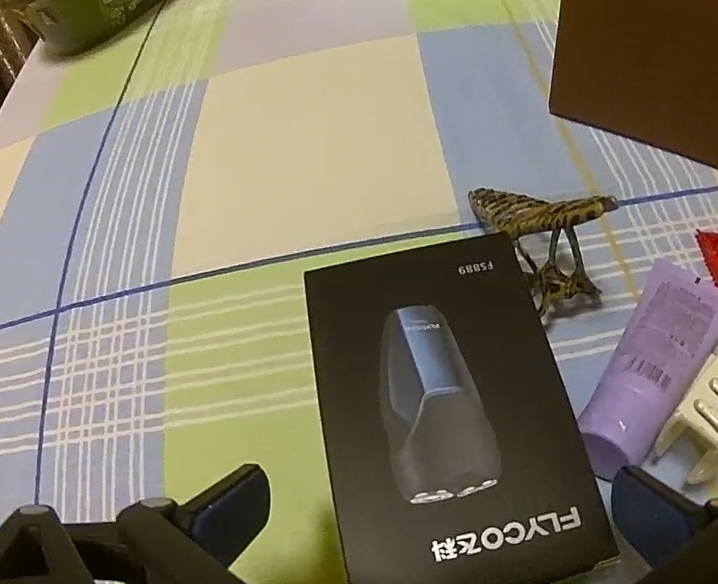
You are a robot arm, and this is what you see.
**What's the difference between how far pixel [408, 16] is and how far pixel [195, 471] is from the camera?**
15.5 cm

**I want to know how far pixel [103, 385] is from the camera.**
24.5 cm

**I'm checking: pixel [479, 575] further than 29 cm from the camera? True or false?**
false

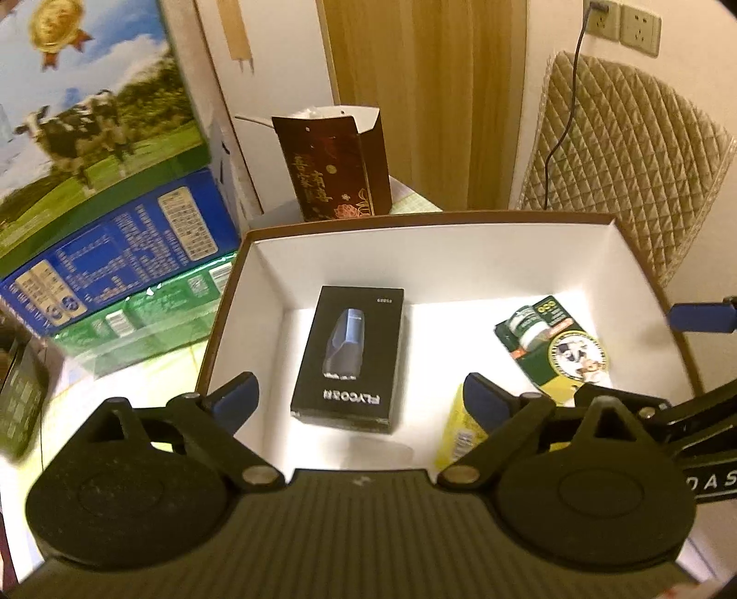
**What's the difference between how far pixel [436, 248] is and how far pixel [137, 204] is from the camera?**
6.5 cm

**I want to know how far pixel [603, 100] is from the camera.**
45.4 cm

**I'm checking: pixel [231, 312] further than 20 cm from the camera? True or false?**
true

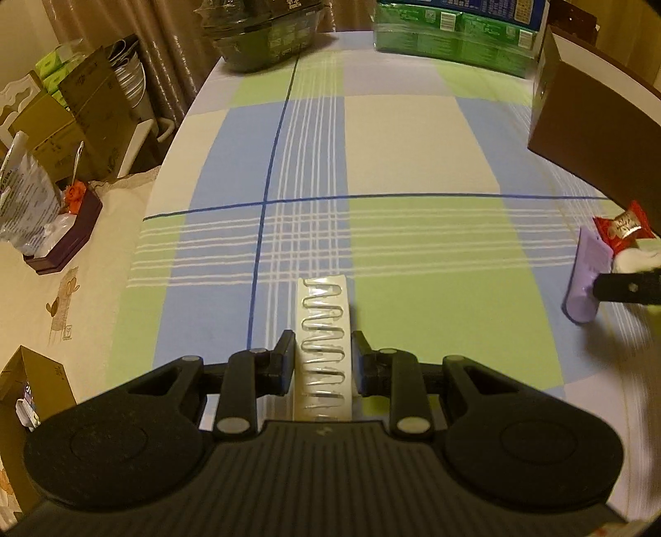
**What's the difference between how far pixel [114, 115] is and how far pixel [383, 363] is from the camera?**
71.7 cm

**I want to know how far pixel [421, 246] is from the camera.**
22.5 cm

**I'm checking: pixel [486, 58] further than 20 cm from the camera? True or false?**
true

